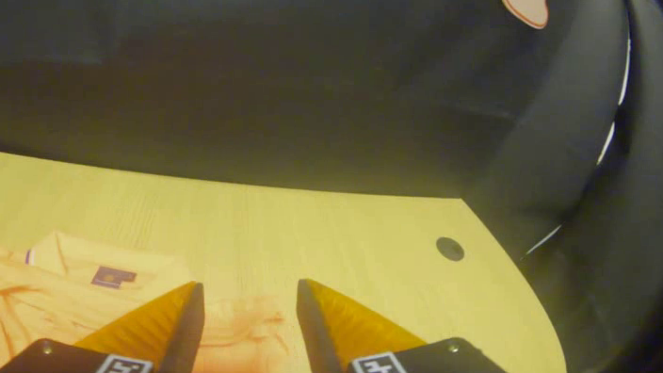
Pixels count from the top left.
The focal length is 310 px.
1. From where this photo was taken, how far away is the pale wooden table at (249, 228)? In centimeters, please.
35.7cm
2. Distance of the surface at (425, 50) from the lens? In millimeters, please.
336mm
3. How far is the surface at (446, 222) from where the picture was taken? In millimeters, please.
502mm
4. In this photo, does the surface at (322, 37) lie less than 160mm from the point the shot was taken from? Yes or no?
no
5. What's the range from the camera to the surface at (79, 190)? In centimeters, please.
28.6cm
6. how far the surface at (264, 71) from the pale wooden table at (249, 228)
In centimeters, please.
21.4cm
